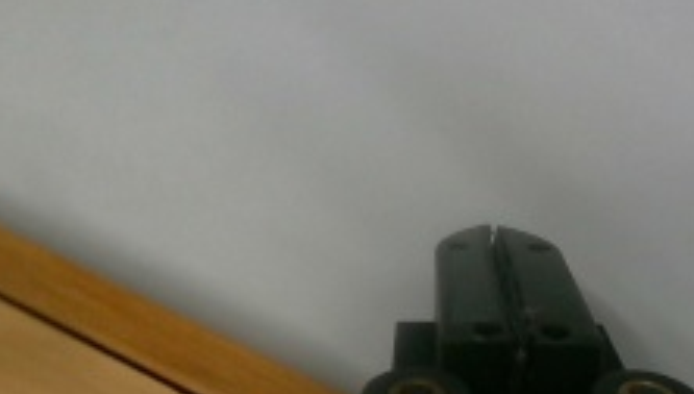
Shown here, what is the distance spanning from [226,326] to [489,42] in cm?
8.1

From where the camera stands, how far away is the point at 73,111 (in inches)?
5.90

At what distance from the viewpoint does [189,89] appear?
14.9cm

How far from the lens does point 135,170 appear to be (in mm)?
140

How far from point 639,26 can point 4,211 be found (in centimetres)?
13.5

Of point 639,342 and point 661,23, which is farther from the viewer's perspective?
point 661,23

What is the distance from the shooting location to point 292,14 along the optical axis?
156mm

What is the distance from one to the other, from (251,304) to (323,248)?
1.6cm

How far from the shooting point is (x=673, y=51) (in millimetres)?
140

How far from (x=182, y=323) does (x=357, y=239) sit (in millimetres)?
39

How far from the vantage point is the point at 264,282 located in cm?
12.5

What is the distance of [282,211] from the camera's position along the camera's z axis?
0.132 m

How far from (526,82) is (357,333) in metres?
0.063

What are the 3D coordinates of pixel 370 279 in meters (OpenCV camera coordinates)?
(0.005, 0.015, 0.123)

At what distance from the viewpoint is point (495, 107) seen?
138 mm

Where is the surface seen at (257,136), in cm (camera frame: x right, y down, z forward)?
(-1.7, -1.2, 14.1)

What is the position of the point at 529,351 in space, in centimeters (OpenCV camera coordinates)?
(2.1, 1.7, 7.4)

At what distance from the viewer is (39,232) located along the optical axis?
0.134 m

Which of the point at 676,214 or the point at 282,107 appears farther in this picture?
the point at 282,107

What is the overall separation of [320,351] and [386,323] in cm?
1.2

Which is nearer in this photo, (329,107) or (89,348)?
(89,348)
